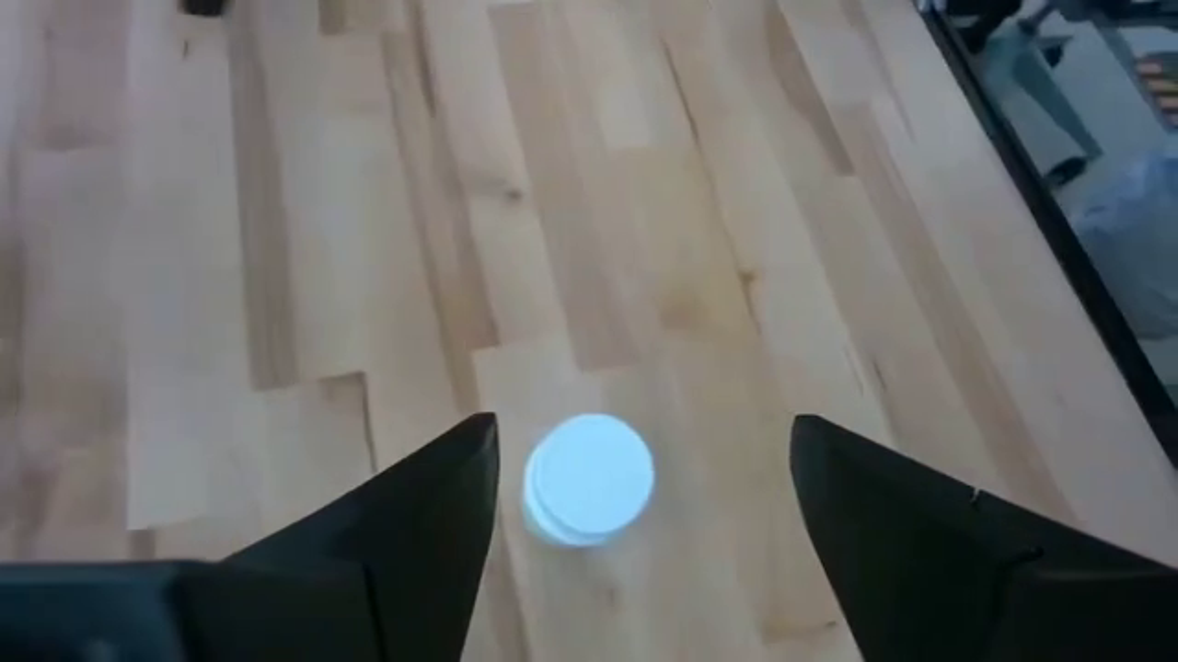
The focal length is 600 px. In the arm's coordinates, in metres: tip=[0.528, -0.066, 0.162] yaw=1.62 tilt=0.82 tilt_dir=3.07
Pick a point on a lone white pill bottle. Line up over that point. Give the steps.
Lone white pill bottle: pixel (589, 480)
Spot straight below the gripper: (598, 510)
Error right in the picture ≈ -0.003 m
Error up in the picture ≈ 0.008 m
Picture right, in the arm's axes = (cos(yaw), sin(yaw)) = (cos(1.62), sin(1.62)) = (-0.049, 0.999)
Picture up, in the arm's axes = (-sin(yaw), cos(yaw)) = (-0.999, -0.049)
Move = error right · picture right + error up · picture up = -0.003 · (-0.049, 0.999) + 0.008 · (-0.999, -0.049) = (-0.008, -0.003) m
Target = tip + move = (0.528, -0.066) + (-0.008, -0.003) = (0.520, -0.069) m
Distance to move = √((-0.008)² + (-0.003)²) = 0.009 m
Lined up already (within 0.02 m)? 0.009 < 0.02, so yes
